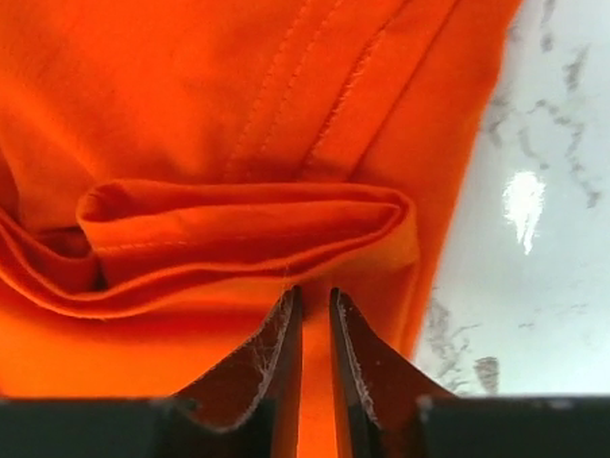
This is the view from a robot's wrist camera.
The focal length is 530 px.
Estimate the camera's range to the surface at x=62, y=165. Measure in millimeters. The surface at x=62, y=165 sits about 164 mm away.
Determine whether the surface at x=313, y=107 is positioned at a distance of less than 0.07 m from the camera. No.
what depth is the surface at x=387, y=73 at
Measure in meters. The camera is 0.137 m from the surface at x=387, y=73.
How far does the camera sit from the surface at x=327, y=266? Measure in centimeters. 14.4 cm, roughly.
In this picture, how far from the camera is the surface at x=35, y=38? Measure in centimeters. It's roughly 15.4 cm from the lens.
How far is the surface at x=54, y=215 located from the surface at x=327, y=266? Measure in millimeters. About 90 mm.
